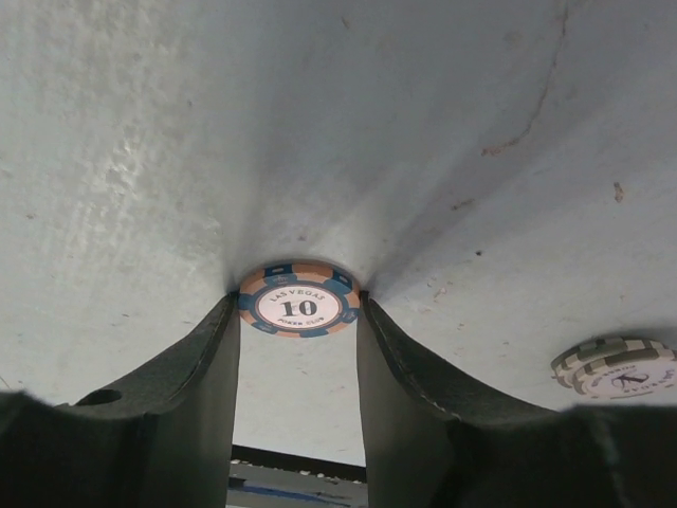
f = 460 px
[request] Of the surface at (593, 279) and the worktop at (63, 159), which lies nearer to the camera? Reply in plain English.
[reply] The worktop at (63, 159) is nearer.
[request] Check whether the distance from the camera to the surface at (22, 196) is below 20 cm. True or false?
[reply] True
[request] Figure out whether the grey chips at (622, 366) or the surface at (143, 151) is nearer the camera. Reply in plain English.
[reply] That's the surface at (143, 151).
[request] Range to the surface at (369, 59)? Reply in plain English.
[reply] The depth is 8.6 cm.
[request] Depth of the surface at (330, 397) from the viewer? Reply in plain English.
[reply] That's 21.6 cm.
